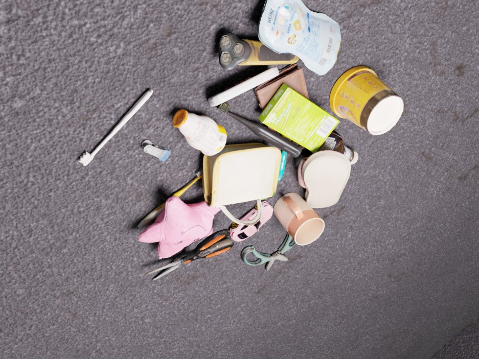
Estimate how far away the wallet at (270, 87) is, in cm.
93.4
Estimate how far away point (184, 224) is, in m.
0.95
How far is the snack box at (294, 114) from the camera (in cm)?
93.6
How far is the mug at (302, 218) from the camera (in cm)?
111.3
